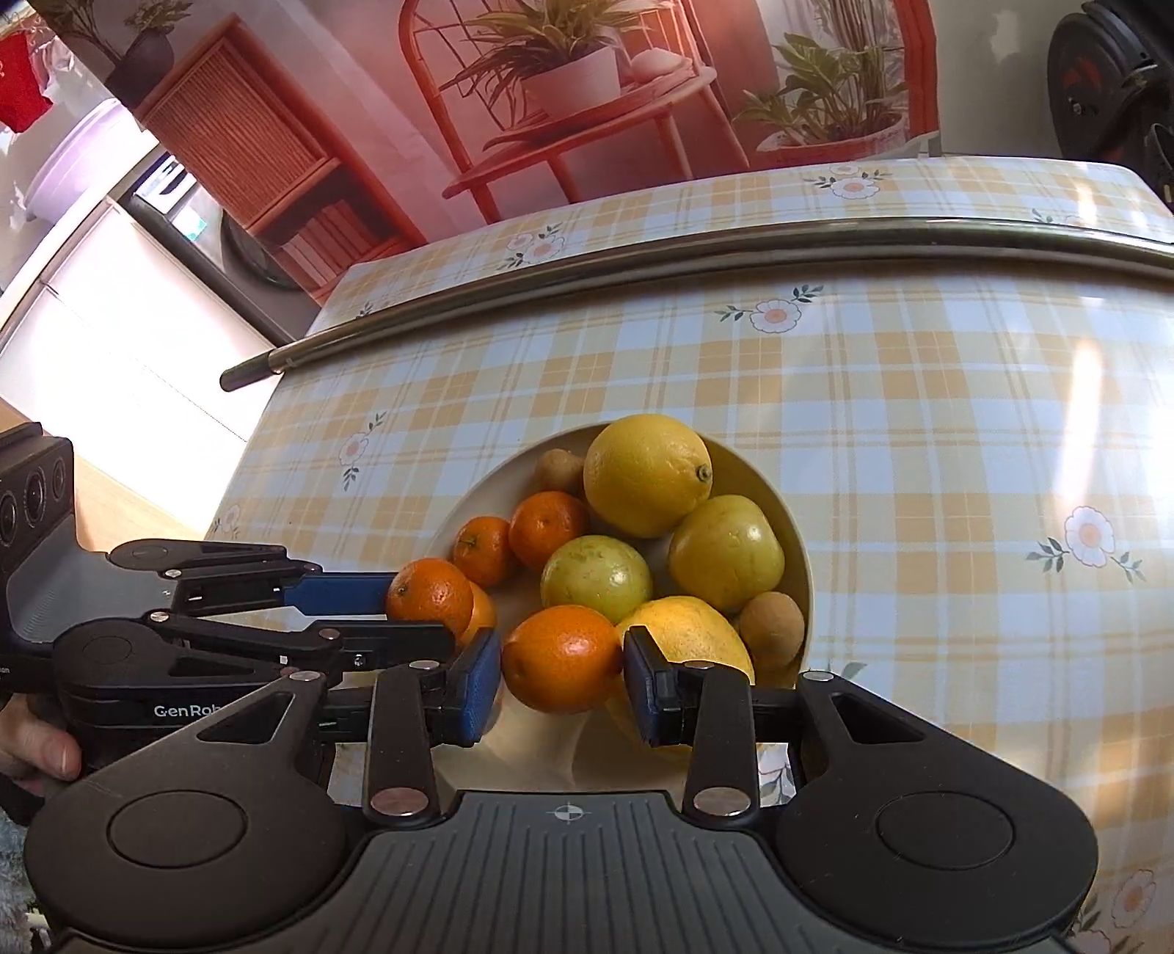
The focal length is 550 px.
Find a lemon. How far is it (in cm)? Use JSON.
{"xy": [646, 472], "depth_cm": 21.9}
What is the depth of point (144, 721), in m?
0.11
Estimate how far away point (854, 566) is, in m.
0.21
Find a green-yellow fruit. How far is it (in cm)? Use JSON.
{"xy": [723, 551], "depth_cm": 20.1}
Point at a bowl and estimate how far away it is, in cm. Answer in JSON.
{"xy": [527, 750], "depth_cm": 23.3}
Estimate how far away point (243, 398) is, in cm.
123.0
